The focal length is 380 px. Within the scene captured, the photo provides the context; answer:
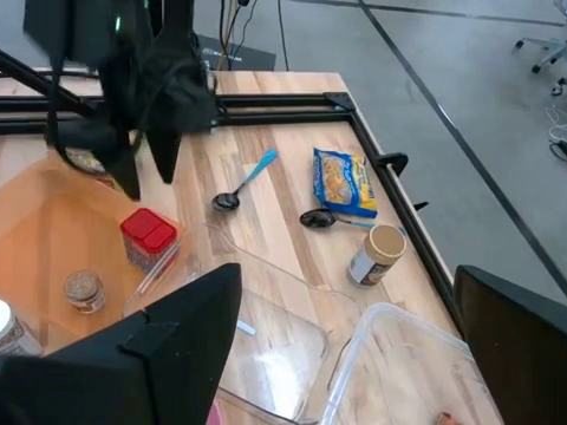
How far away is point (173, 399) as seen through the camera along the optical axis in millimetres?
69

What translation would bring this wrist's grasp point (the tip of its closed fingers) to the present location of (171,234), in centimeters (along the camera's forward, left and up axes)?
(41.9, 16.7, -1.0)

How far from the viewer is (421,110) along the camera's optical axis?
255.8 centimetres

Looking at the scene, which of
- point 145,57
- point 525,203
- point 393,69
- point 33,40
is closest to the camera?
point 33,40

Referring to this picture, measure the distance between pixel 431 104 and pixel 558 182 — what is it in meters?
0.984

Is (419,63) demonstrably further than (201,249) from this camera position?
Yes

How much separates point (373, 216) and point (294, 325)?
26.5 cm

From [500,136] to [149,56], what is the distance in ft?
9.071

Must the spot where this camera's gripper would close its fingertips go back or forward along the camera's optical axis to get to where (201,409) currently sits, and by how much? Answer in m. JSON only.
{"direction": "back", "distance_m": 0.025}

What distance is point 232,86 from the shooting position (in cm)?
86.0

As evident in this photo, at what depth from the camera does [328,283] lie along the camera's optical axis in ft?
2.043

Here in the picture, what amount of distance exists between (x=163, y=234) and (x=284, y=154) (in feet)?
1.098

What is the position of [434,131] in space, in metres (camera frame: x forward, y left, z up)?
(2.445, -0.985, 0.529)

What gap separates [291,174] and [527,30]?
4356 mm

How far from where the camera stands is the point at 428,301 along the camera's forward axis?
2.089 ft

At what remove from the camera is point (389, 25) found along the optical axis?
3192 millimetres

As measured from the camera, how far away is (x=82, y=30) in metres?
0.297

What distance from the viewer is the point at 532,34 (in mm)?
3738

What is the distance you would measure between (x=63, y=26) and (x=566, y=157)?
3.197 m

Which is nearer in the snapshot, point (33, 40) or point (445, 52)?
point (33, 40)

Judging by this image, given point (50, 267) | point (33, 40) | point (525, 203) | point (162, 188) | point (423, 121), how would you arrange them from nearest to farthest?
point (33, 40) < point (50, 267) < point (162, 188) < point (525, 203) < point (423, 121)

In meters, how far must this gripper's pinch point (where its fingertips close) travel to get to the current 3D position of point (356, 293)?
0.535

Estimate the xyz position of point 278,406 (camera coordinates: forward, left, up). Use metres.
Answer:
(0.501, 0.006, -0.254)

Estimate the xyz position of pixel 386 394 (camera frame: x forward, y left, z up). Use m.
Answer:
(0.533, -0.147, -0.259)

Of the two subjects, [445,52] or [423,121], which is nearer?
[423,121]

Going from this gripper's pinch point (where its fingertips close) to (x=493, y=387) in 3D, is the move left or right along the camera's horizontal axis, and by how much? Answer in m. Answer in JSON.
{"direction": "right", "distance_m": 0.029}

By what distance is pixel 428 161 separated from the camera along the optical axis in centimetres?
226.1
